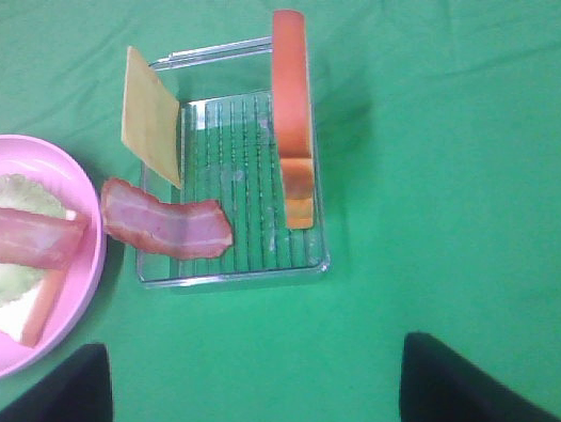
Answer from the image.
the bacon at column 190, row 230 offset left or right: Left by 4.0 centimeters.
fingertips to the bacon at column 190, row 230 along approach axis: 29.9 centimeters.
